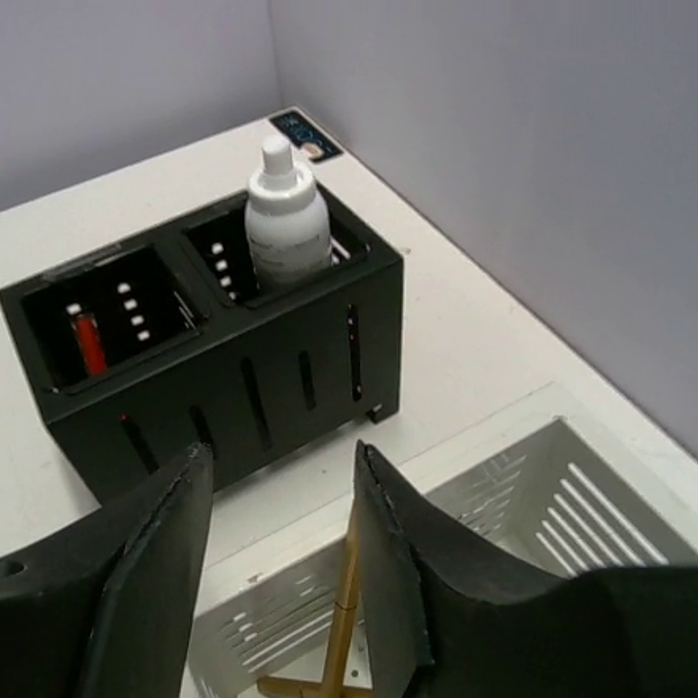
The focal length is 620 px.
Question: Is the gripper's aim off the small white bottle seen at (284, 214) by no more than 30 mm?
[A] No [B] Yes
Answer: A

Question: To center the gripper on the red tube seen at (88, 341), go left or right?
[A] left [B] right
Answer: A

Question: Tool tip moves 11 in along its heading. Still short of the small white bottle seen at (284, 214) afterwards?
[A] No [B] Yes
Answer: A

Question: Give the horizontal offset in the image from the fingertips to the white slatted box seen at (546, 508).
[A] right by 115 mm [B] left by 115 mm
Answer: A

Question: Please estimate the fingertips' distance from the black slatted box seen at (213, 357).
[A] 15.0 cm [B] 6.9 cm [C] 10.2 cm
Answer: A

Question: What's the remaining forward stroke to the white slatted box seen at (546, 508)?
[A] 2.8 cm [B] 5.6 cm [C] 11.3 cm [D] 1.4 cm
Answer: B

